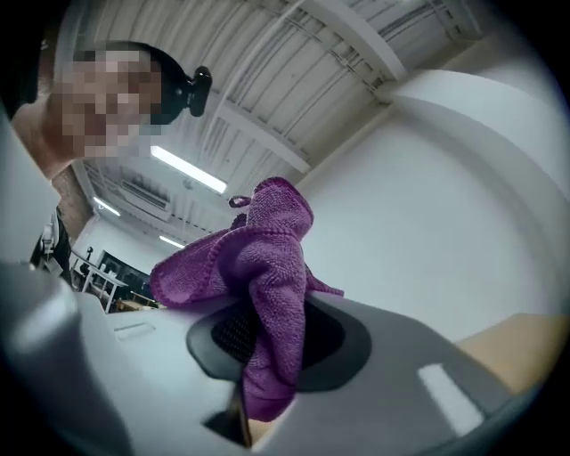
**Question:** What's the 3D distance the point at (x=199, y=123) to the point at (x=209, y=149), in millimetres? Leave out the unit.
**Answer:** 400

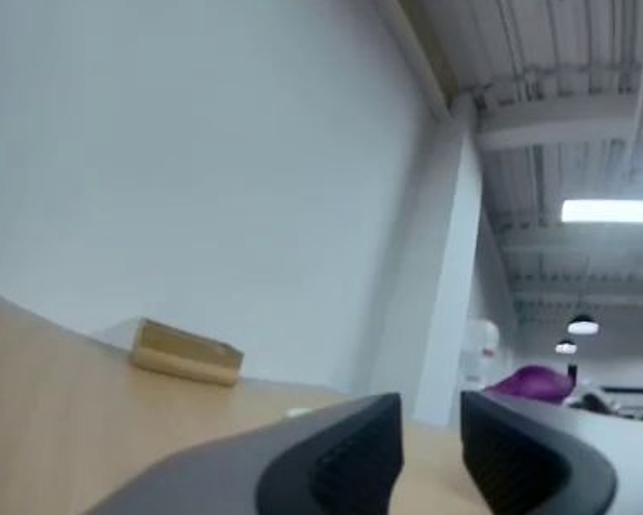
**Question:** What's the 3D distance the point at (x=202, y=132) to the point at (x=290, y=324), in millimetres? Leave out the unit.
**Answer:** 584

